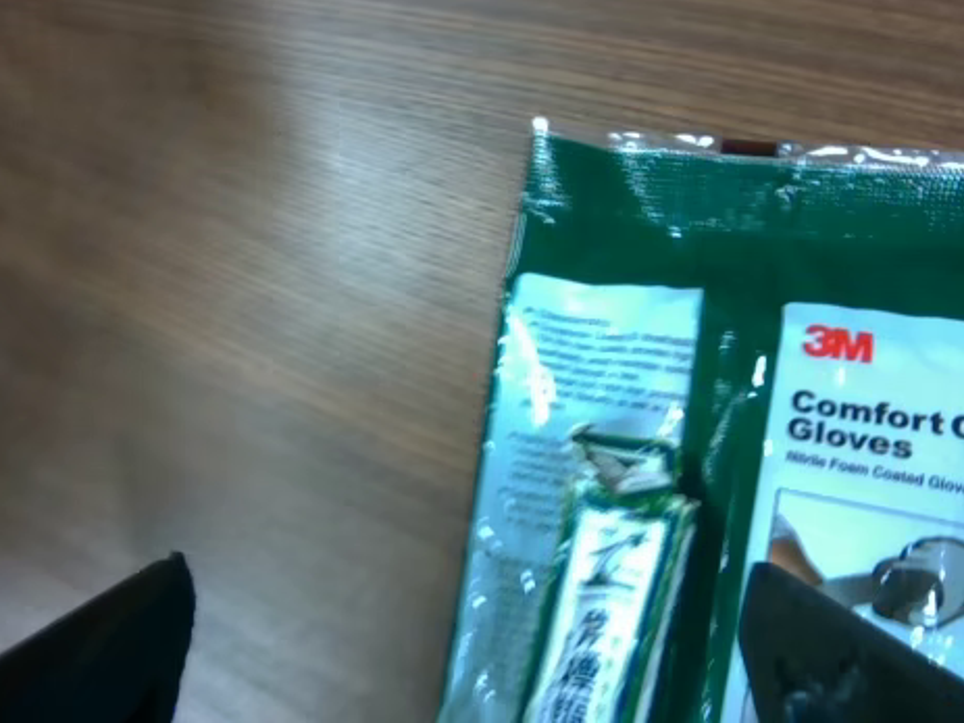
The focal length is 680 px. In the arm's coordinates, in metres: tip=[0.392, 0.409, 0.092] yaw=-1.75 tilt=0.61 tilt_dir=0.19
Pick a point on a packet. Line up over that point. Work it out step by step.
Packet: at (790, 305)
Spot straight below the gripper: (550, 520)
Error right in the picture ≈ 0.063 m
Error up in the picture ≈ 0.055 m
Picture right, in the arm's axes = (cos(yaw), sin(yaw)) = (cos(-1.75), sin(-1.75)) = (-0.178, -0.984)
Picture up, in the arm's axes = (-sin(yaw), cos(yaw)) = (0.984, -0.178)
Move = error right × picture right + error up × picture up = 0.063 × (-0.178, -0.984) + 0.055 × (0.984, -0.178) = (0.043, -0.072) m
Target = tip + move = (0.392, 0.409) + (0.043, -0.072) = (0.435, 0.337) m
Distance to move = √(0.043² + (-0.072)²) = 0.084 m
Lined up before the move (within 0.02 m)? 0.084 ≥ 0.02, so no
